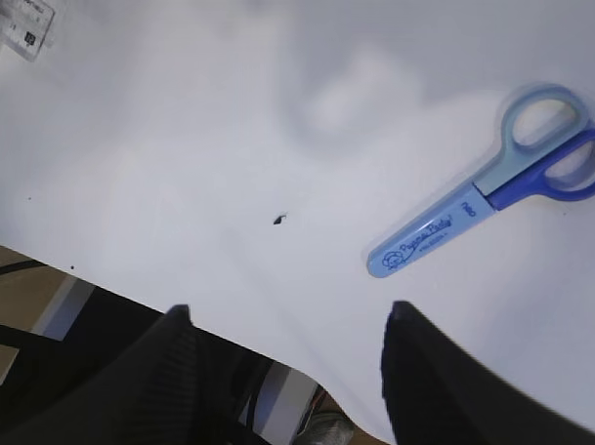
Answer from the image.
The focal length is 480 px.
Question: What's the left-right, up-down, front-back correction to get the jaws on the scissors?
Answer: 10.4 cm to the right, 0.0 cm up and 10.1 cm forward, gripper frame.

